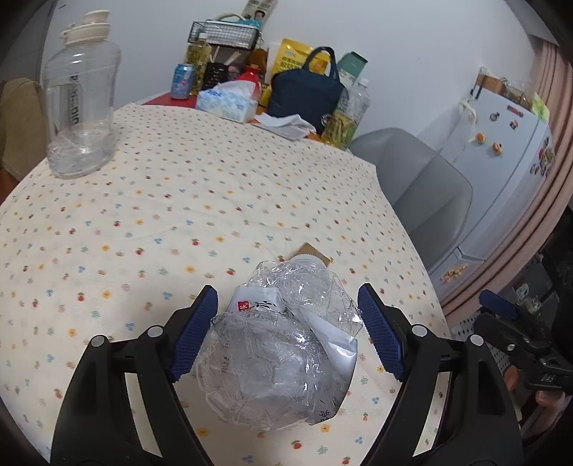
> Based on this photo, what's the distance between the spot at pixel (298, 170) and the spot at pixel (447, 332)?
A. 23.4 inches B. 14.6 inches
B. 14.6 inches
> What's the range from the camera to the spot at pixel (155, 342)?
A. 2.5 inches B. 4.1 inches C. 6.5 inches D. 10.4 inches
A. 2.5 inches
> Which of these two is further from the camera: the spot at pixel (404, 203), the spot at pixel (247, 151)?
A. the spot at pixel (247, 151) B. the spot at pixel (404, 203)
B. the spot at pixel (404, 203)
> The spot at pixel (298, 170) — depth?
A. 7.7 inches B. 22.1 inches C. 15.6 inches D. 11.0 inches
C. 15.6 inches
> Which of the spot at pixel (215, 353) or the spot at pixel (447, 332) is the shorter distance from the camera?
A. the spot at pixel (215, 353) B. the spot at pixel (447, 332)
A. the spot at pixel (215, 353)
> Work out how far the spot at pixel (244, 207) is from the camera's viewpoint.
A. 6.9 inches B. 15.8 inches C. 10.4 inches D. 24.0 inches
C. 10.4 inches
